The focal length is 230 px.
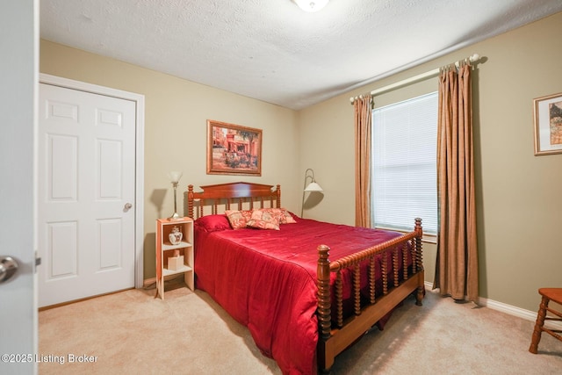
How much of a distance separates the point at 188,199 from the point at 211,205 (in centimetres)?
38

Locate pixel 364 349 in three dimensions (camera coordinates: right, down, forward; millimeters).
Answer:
(621, 1203, 1717)

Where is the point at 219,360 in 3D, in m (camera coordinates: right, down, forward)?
(-0.43, 1.21, 1.62)

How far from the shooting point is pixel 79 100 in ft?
8.07

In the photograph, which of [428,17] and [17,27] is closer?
[17,27]

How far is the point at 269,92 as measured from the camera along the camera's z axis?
3643 mm

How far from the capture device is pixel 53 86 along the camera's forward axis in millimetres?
2336

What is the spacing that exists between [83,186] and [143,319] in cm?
153

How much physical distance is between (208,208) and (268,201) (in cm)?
105

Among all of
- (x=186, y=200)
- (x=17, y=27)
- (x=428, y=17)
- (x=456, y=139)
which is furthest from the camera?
(x=186, y=200)

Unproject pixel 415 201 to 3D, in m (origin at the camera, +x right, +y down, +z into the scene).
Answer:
(1.70, 0.18, 2.93)

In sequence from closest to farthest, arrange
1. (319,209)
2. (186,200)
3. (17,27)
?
(17,27) → (186,200) → (319,209)

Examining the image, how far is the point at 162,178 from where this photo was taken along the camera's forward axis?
2.98 m

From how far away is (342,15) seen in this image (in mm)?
2018

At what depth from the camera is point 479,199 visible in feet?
7.85

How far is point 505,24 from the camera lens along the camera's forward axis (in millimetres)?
2129

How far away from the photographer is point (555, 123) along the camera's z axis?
6.55 ft

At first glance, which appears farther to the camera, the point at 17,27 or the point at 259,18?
the point at 259,18

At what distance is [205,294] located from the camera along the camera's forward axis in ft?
8.66

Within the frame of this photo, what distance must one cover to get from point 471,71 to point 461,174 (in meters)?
1.09

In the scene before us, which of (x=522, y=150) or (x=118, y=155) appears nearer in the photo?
(x=522, y=150)

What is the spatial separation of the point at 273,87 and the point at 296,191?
1883mm

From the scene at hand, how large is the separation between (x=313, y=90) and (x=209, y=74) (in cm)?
153
